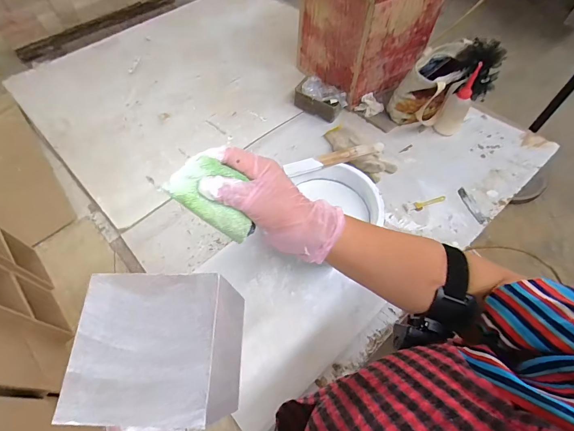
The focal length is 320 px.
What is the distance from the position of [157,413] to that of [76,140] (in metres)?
0.84

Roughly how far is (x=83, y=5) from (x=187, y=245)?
2.36 meters

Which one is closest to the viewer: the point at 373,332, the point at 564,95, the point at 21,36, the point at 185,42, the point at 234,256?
the point at 373,332

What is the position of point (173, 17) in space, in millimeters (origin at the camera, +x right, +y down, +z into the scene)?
(-414, -721, 1178)

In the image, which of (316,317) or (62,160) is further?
(62,160)

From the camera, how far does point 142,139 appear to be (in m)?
0.83

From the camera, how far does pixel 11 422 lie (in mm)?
341

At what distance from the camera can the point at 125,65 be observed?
100.2 cm

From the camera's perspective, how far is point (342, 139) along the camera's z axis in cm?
80.9

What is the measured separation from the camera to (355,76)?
0.81 meters

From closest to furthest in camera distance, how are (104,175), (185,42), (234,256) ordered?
(234,256) < (104,175) < (185,42)

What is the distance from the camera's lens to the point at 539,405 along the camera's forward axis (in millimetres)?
181

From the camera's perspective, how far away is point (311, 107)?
0.87 m

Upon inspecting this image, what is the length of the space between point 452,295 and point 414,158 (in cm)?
55.1

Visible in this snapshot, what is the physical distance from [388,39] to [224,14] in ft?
2.37

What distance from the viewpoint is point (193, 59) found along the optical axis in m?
1.02

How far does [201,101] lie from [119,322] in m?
0.77

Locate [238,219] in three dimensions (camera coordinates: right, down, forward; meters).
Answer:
(-0.044, 0.004, 0.294)

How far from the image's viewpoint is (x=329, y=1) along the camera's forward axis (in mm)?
773

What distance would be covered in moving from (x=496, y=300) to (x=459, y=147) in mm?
644

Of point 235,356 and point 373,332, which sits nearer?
point 235,356

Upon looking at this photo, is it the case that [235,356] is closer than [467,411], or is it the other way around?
[467,411]

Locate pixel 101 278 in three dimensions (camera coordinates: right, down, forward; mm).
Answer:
(-156, 53, 269)
